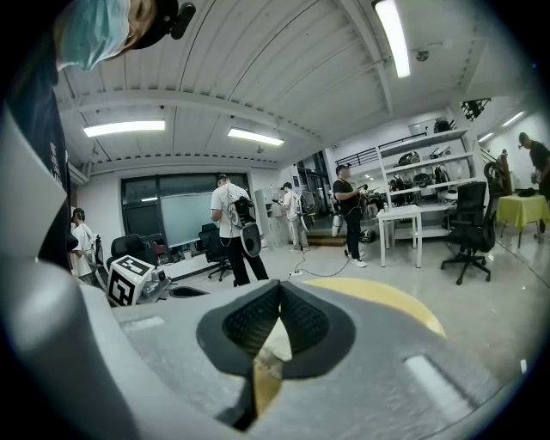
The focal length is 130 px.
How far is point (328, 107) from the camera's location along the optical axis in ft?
6.862

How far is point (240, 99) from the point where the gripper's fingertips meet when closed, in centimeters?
250.8

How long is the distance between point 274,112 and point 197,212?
304.4 cm

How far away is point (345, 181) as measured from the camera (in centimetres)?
205.8

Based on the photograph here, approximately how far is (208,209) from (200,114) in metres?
2.388

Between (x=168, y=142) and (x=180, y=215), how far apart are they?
5.808ft

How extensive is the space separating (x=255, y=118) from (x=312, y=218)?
13.114 ft

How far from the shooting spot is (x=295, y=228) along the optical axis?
326.6 centimetres

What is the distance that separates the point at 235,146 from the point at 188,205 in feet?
6.490

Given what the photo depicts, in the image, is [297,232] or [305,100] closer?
[305,100]

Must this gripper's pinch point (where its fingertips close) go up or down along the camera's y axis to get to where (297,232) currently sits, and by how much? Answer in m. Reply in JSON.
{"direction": "down", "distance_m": 0.349}

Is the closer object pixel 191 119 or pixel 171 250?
pixel 191 119

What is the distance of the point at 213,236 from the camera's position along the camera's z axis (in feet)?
8.388

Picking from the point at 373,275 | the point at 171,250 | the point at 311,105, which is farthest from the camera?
the point at 171,250

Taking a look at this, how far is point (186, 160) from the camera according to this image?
2.755 m

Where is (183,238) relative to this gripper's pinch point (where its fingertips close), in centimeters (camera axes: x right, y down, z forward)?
(-241.7, 50.6, 278.3)

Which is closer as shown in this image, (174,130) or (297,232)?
(174,130)

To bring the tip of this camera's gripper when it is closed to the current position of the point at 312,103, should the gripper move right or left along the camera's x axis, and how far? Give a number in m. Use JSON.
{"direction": "right", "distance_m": 0.652}

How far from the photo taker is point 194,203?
317.4cm

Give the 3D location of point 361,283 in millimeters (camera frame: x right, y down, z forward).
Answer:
(330, 264, 432)

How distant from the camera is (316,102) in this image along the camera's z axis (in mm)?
1927

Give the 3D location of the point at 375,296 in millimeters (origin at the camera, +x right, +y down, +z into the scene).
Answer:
(328, 269, 339)

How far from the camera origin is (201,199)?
330.4 cm

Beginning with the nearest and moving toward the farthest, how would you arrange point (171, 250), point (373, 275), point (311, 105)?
point (373, 275)
point (311, 105)
point (171, 250)

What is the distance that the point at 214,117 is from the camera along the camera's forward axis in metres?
1.846

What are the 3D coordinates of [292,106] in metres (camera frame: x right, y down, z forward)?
(0.273, -2.053, 2.003)

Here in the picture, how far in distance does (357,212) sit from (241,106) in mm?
2578
